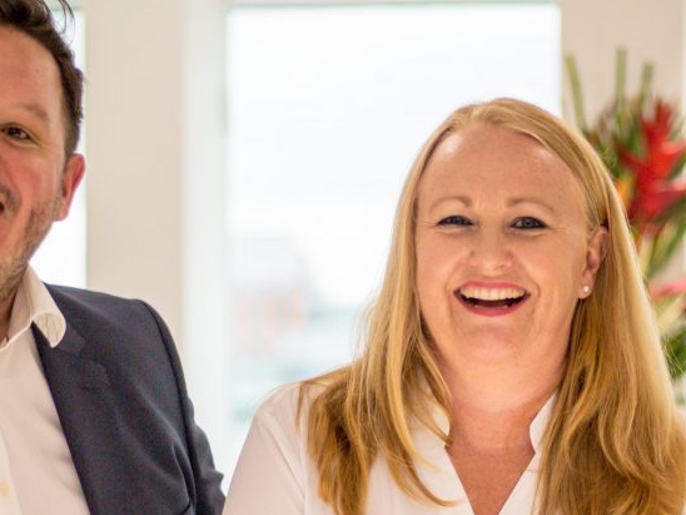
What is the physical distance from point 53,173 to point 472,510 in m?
0.68

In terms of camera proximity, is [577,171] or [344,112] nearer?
[577,171]

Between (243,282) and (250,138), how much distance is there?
576 millimetres

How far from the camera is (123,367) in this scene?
211cm

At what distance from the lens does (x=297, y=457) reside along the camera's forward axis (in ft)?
6.07

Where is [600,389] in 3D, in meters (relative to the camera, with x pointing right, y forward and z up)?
(0.30, 1.90, -0.15)

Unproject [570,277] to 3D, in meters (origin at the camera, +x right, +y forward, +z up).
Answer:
(0.27, 1.90, -0.02)

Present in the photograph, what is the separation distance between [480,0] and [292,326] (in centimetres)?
149

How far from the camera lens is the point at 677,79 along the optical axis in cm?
524

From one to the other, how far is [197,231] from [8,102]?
4255mm

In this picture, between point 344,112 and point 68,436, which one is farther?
point 344,112

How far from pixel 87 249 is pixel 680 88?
7.36 ft

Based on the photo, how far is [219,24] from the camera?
21.5 feet

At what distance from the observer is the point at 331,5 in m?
6.60

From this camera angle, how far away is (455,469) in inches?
73.4

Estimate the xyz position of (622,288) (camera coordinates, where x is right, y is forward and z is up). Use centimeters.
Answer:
(34, 197, -4)

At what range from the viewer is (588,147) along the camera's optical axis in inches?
78.8

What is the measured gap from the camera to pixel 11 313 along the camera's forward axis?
2.04 m

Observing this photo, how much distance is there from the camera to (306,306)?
6.69 m

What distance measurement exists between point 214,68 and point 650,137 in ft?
8.60
